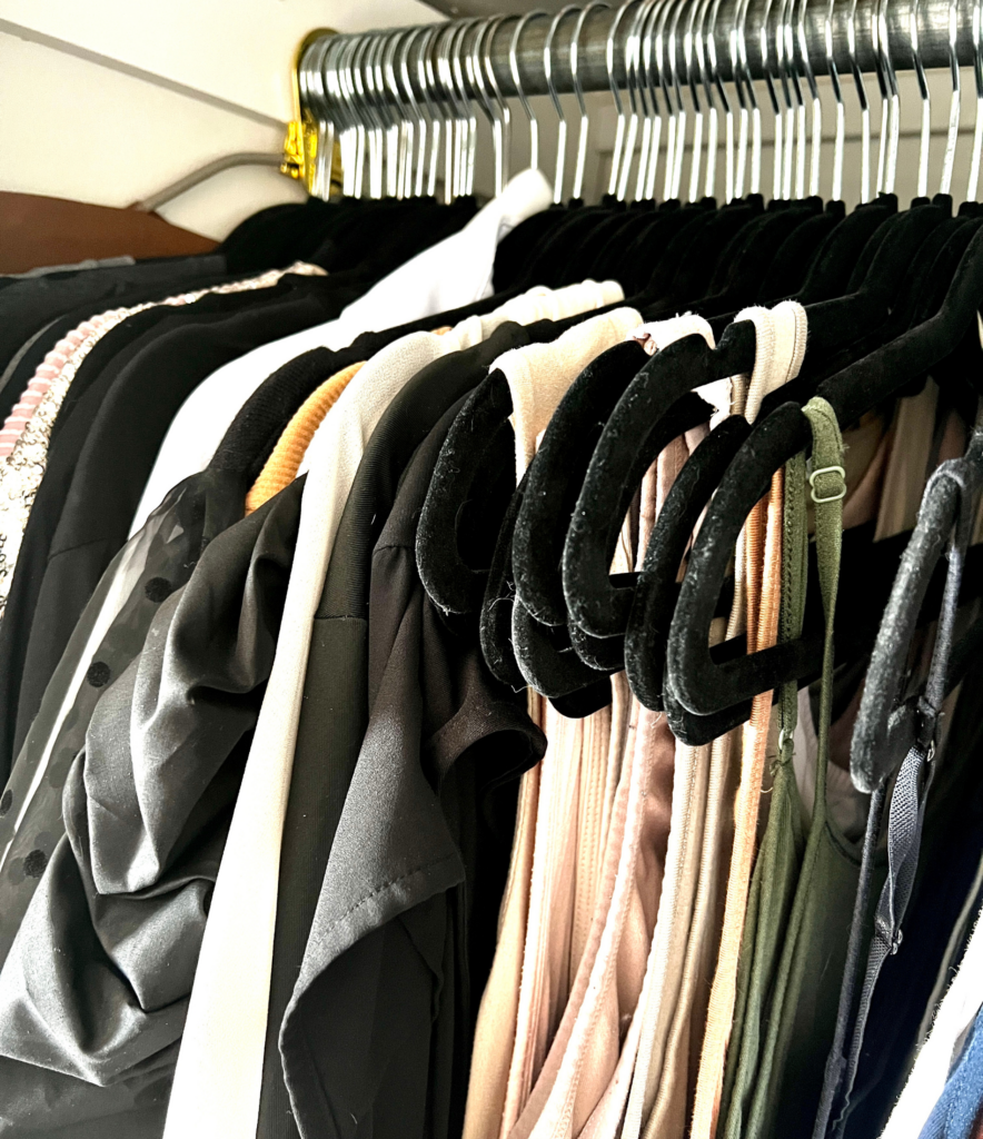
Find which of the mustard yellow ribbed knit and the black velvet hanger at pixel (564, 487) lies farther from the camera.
mustard yellow ribbed knit
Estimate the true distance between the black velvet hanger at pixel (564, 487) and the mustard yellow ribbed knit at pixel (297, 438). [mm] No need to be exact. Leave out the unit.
190
